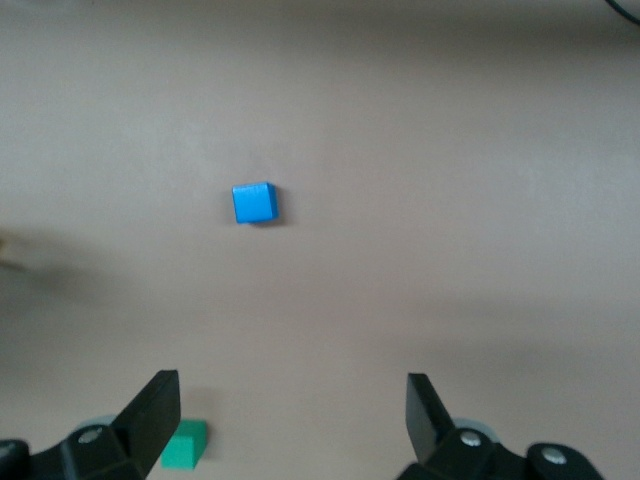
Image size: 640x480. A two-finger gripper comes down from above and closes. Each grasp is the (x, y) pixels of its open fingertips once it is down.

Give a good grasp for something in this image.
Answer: [[232, 208], [283, 199]]

